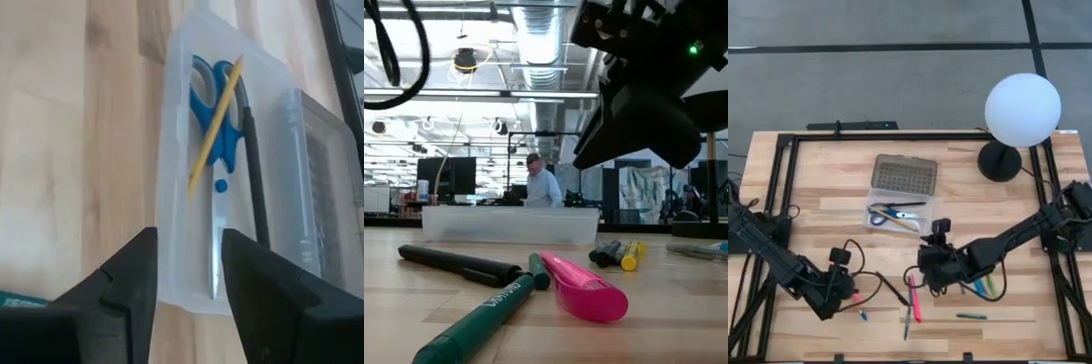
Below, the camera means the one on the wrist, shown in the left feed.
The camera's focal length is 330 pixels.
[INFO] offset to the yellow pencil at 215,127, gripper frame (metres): right 0.030, up 0.009, forward 0.148
